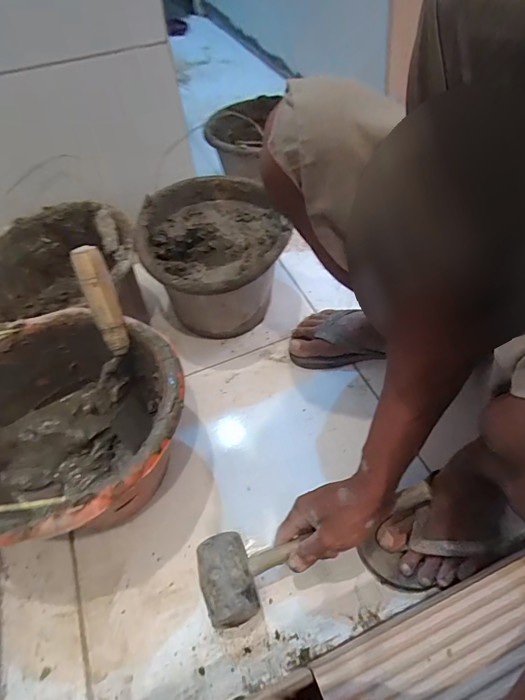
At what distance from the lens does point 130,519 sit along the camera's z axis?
21.64 inches

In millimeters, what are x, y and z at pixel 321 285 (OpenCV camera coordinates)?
(123, -134, 811)

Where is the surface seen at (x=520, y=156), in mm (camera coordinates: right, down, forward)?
(191, -143, 288)

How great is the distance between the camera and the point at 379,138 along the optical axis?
0.343 meters

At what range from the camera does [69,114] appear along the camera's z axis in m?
0.748

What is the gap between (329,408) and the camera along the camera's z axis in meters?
0.645

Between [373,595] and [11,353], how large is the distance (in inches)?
21.86

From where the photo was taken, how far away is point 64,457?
21.35 inches

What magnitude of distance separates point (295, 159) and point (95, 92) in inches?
21.35

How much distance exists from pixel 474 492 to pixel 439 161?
393 mm

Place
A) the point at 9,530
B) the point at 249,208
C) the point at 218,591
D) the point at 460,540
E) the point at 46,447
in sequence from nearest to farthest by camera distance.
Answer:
the point at 9,530
the point at 218,591
the point at 460,540
the point at 46,447
the point at 249,208

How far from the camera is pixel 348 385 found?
26.21 inches

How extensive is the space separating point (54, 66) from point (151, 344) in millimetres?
457

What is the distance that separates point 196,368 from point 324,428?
24.7 cm

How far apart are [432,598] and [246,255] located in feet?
1.780

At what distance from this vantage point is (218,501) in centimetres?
56.4

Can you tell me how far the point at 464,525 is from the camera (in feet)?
1.569

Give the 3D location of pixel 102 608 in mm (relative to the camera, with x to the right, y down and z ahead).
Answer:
(-201, 325, 491)

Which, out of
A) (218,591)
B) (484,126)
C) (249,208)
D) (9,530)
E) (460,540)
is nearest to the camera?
(484,126)

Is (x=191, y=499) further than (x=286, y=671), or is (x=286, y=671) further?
(x=191, y=499)

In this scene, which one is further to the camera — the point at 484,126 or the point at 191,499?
the point at 191,499

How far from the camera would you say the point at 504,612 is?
0.306 m

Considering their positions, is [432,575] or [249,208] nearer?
[432,575]
